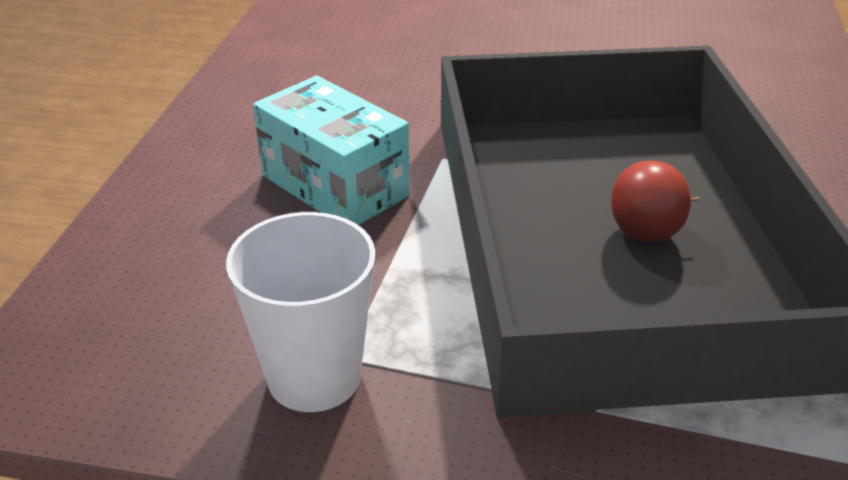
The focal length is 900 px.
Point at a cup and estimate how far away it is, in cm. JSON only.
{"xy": [305, 333], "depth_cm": 54.5}
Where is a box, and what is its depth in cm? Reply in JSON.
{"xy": [333, 149], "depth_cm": 72.5}
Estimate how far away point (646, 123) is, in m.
0.896
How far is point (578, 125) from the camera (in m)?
0.893
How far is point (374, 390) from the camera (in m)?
0.621
